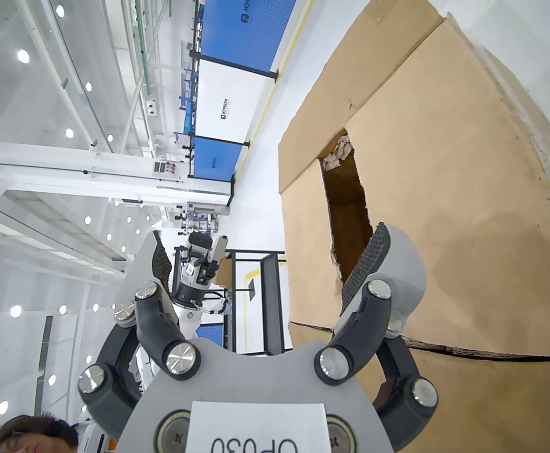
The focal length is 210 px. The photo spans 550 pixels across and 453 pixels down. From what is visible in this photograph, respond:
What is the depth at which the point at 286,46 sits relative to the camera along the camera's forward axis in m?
2.45

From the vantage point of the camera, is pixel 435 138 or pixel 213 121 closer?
pixel 435 138

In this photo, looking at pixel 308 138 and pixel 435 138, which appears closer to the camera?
pixel 435 138

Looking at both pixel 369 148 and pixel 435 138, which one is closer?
pixel 435 138

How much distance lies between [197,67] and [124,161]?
1.83 m

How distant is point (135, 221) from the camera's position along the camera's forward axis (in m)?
5.74

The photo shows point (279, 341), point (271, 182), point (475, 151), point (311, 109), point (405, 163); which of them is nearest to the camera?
point (475, 151)

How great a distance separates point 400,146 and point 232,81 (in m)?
3.23

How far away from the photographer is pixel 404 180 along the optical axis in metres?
0.17

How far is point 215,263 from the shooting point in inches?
15.16

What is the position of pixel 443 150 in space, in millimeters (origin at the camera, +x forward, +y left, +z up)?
(141, -131, 51)

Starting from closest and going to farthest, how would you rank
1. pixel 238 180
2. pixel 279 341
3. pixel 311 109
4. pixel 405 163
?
pixel 405 163 < pixel 311 109 < pixel 279 341 < pixel 238 180

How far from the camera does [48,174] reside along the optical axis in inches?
112.36

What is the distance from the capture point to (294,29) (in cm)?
225.5

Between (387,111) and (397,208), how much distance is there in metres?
0.10

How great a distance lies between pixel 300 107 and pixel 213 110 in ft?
10.74

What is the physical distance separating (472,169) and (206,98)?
136.60 inches

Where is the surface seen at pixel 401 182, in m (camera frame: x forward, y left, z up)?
(0.174, -0.119, 0.032)

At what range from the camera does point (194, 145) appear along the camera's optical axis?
3.70 m

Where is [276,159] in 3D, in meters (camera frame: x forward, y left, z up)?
(2.557, -0.131, 0.736)

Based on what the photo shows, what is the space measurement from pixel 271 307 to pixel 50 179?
12.107ft

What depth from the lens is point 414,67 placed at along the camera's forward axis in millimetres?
164

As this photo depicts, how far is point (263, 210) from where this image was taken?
2.89 m
